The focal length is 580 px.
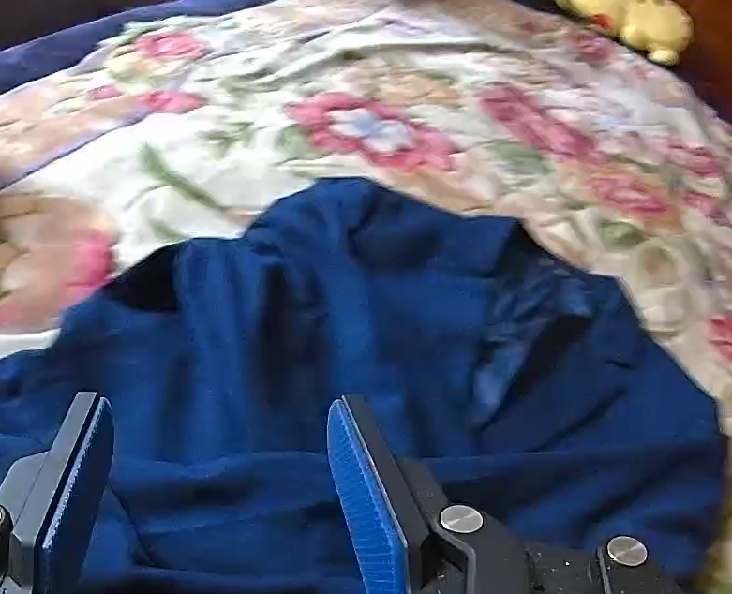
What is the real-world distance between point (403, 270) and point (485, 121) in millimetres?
431

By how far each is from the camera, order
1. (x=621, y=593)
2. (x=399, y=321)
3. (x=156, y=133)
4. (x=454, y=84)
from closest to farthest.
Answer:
(x=621, y=593), (x=399, y=321), (x=156, y=133), (x=454, y=84)

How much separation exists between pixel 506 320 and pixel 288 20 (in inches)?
28.66

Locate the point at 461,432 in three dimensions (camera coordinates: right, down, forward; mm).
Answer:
(71, 95, 400)

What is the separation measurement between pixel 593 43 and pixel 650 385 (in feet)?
3.756

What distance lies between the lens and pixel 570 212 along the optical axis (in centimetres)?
69.7

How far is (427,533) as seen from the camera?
0.260 feet

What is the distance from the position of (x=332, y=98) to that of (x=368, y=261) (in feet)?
1.113

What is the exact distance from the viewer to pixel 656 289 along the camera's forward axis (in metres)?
0.621

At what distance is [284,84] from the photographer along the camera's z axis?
0.734 metres

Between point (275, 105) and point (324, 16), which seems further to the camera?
point (324, 16)

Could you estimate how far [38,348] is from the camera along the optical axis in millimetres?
328

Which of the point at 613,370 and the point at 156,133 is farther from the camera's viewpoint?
the point at 156,133

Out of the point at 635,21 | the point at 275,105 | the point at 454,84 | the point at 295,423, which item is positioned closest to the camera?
the point at 295,423

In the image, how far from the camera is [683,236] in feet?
2.479

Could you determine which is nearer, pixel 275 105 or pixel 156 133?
pixel 156 133

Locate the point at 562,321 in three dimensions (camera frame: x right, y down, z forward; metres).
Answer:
(0.180, 0.024, 0.502)

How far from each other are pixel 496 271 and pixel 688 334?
257 millimetres

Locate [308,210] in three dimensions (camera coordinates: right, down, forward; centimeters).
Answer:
(-4.9, -7.6, 50.0)

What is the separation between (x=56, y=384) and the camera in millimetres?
316

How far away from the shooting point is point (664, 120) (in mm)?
1151

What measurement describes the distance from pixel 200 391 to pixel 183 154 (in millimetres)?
303

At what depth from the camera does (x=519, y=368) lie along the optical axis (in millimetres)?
452
